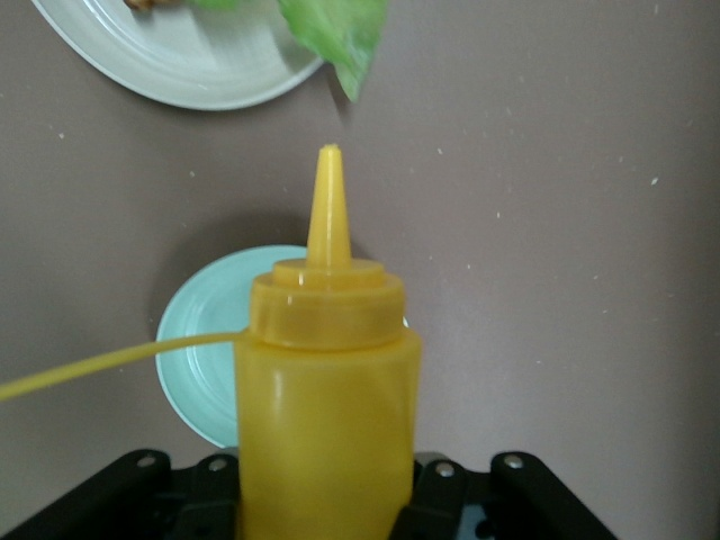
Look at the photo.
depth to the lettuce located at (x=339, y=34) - 25.0 cm
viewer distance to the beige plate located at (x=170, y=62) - 27.4 cm
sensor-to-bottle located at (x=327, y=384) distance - 9.4 cm
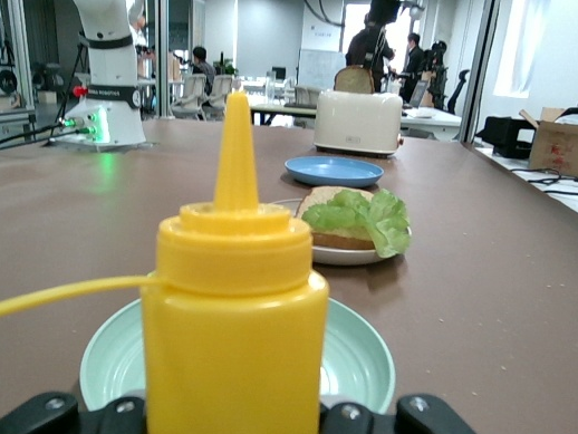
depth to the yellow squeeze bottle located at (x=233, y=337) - 8.6 cm
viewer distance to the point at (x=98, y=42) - 95.3 cm
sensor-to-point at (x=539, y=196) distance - 87.9 cm
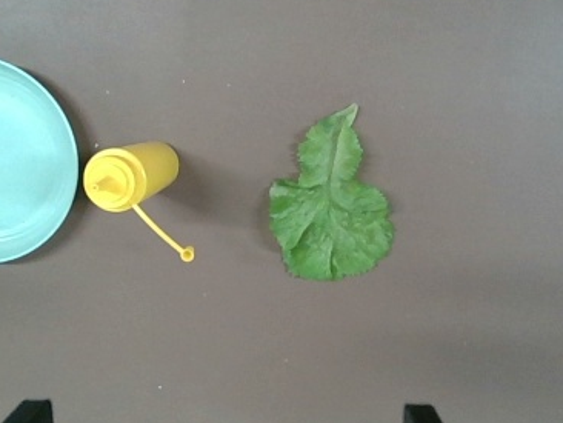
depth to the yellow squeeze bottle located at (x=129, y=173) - 43.0 cm
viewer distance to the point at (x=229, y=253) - 59.4 cm
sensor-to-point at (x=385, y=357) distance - 60.9 cm
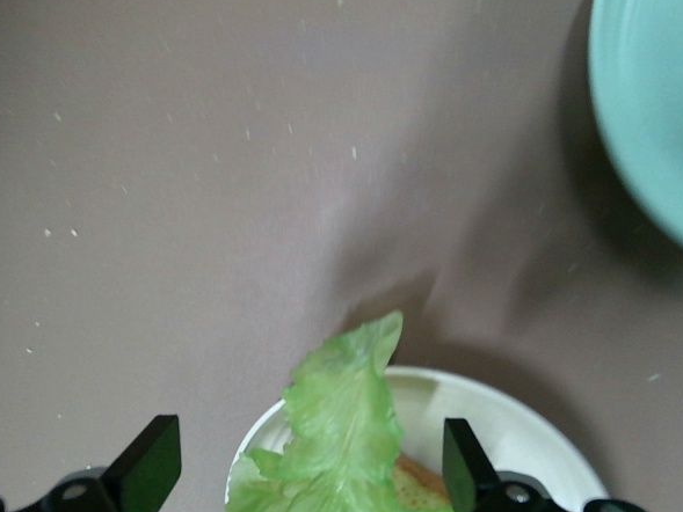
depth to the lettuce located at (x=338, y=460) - 20.6 cm
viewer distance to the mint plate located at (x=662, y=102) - 17.4 cm
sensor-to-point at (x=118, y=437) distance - 29.1 cm
